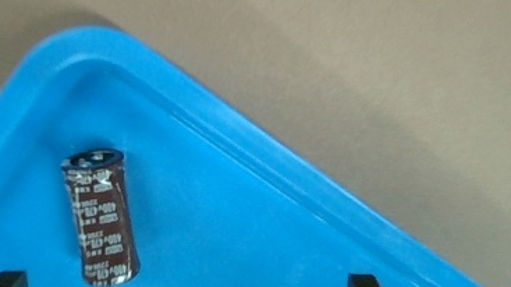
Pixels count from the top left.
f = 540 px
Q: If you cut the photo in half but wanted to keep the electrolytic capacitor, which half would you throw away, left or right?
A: Right
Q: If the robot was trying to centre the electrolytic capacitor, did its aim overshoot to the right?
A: Yes
